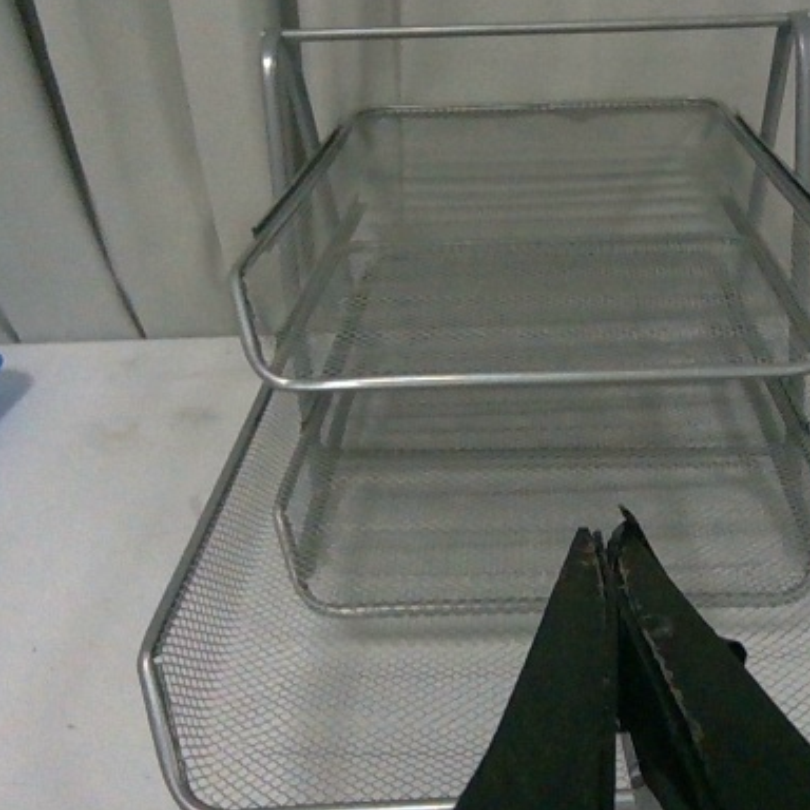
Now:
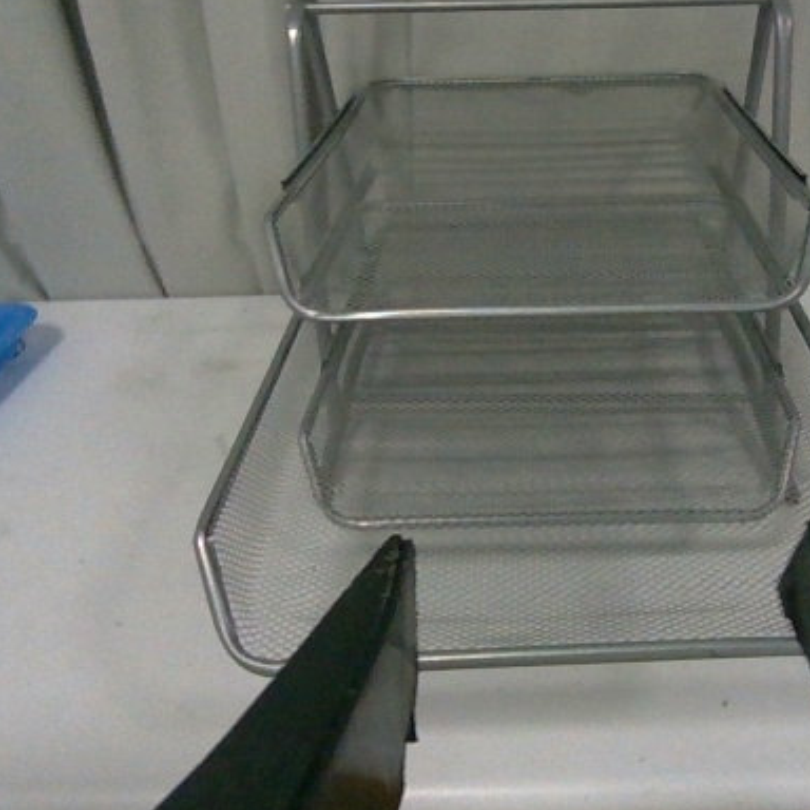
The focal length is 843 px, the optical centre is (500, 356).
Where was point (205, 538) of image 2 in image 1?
[151, 659]
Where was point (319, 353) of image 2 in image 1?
[299, 413]
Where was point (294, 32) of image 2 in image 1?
[268, 62]
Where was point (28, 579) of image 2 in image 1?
out of view
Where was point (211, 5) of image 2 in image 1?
[184, 30]
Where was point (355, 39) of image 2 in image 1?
[339, 64]
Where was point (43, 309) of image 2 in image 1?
[10, 353]
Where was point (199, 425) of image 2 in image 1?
[172, 484]
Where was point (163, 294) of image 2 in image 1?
[140, 335]
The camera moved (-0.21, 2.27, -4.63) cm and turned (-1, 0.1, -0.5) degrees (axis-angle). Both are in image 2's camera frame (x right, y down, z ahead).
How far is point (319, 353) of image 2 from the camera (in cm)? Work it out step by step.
Same point in image 1: (299, 413)
Lens distortion: small
With the camera's turn undone = (299, 413) rotated by (1, -0.1, 0.5) degrees = (297, 396)
Shift in y = 396 - 353 = 43 px
Pixels from centre = 396 - 356 = 40 px
Depth = (focal length · move down - pixels from centre · move ahead) / shift = (843 · 2.27 - 40 · (-4.63)) / 43 = (1913.61 - (-185.2)) / 43 = 2098.81 / 43 = 48.8 cm
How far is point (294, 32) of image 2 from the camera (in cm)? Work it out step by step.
Same point in image 1: (268, 62)
Lens distortion: small
With the camera's turn undone = (268, 62) rotated by (1, -0.1, 0.5) degrees = (268, 43)
Shift in x = 268 - 294 = -26 px
Pixels from centre = 268 - 500 = -232 px
Depth = (focal length · move right - pixels from centre · move ahead) / shift = (843 · (-0.21) - (-232) · (-4.63)) / (-26) = (-177.03 - 1074.16) / (-26) = -1251.19 / (-26) = 48.1 cm
